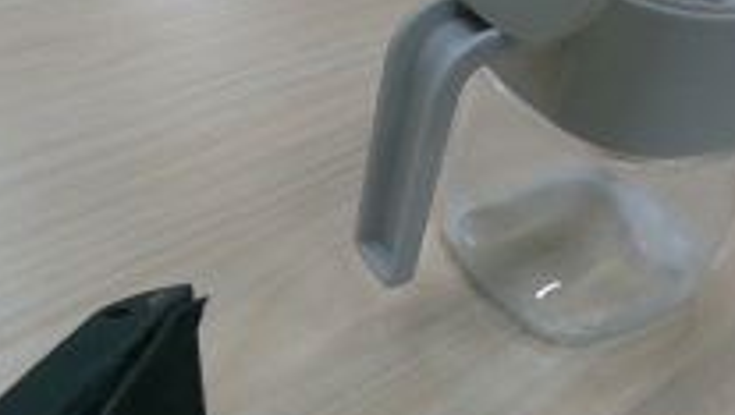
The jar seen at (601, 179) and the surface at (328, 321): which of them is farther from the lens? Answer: The surface at (328, 321)
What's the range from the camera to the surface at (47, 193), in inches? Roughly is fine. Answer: 10 in
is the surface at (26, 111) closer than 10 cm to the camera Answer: No
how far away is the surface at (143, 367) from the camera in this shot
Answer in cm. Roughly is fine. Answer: 8 cm
